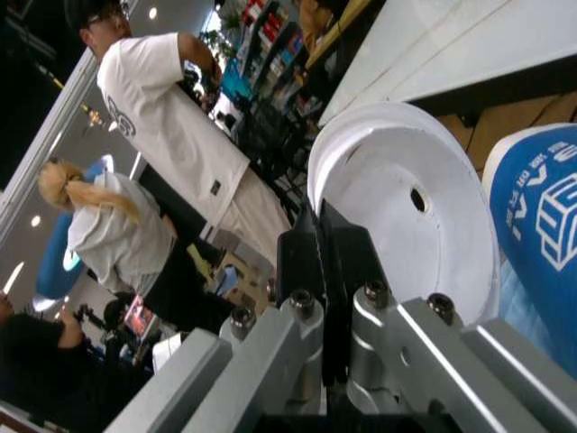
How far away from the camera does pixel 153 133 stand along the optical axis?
114.0cm

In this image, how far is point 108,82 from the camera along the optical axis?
3.523 feet

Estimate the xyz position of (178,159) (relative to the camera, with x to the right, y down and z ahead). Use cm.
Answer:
(-42.5, -19.0, 118.9)

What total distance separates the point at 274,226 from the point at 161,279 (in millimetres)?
665

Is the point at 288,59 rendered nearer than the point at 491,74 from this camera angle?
No

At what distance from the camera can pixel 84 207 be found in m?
1.36

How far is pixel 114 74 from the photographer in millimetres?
1061

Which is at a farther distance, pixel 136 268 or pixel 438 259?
pixel 136 268

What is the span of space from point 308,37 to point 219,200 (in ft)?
5.05

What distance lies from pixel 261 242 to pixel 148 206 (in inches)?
24.76

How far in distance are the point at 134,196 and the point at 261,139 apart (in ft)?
6.81

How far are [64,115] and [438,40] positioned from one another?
8.438 feet

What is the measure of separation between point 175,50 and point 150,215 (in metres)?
0.69

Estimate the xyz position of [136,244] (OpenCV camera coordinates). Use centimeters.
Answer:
(-71.4, 8.6, 141.8)

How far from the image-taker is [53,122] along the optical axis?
2.13 m

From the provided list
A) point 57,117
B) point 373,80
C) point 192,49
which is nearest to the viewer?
point 373,80

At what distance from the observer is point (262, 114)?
3567mm

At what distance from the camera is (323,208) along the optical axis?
0.441 feet

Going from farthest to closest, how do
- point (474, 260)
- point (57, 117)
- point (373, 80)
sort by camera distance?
point (57, 117), point (373, 80), point (474, 260)

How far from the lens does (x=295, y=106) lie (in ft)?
10.98

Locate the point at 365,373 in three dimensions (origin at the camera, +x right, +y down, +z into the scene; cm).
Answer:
(2.6, 3.5, 9.1)

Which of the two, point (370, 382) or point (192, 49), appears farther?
point (192, 49)

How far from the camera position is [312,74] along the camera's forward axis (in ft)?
7.49
